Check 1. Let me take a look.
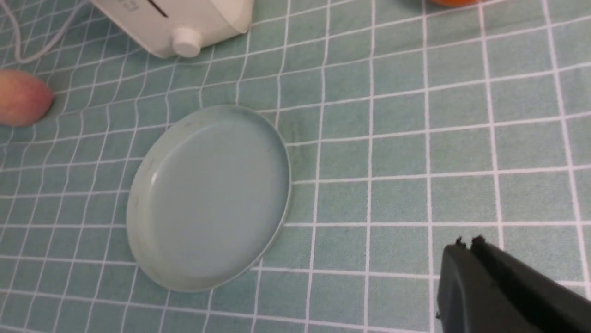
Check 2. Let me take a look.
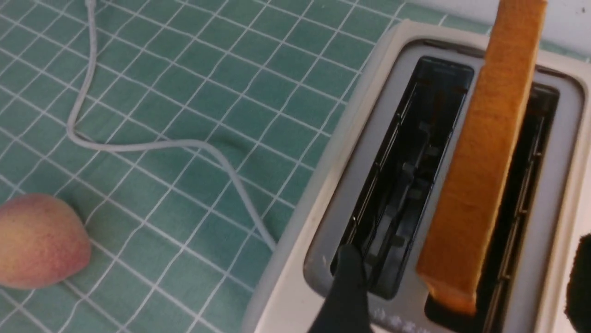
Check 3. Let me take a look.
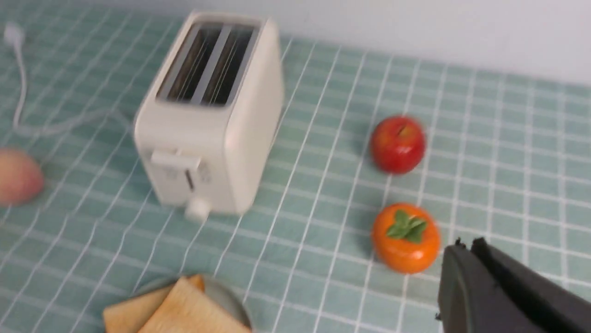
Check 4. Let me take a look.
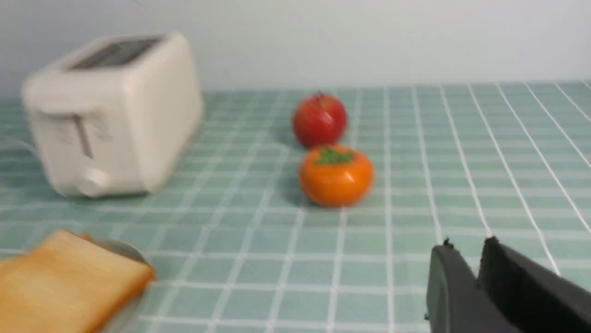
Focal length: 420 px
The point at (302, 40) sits 30.0 inches from the camera.
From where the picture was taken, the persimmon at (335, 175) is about 17.5 inches away.
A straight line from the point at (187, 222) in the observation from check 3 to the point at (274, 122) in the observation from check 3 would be 7.4 inches long.
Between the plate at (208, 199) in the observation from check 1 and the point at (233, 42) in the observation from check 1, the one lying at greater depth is the point at (233, 42) in the observation from check 1.
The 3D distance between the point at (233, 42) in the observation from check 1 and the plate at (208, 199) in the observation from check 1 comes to 7.6 inches.
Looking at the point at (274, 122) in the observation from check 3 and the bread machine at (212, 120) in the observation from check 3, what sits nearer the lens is the bread machine at (212, 120) in the observation from check 3.
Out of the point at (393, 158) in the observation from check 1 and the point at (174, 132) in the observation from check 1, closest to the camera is the point at (393, 158) in the observation from check 1.
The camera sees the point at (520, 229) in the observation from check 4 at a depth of 16.7 inches.
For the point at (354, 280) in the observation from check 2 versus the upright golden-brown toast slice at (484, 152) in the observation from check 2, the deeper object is the upright golden-brown toast slice at (484, 152) in the observation from check 2.
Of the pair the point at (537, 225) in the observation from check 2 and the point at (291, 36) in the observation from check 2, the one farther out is the point at (291, 36) in the observation from check 2.
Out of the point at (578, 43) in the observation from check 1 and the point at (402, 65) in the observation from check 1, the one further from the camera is the point at (402, 65) in the observation from check 1.
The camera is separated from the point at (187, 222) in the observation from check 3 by 23.0 inches.
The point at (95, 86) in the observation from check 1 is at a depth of 22.6 inches.
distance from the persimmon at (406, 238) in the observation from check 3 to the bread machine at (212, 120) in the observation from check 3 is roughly 10.2 inches
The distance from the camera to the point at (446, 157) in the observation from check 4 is 21.9 inches.
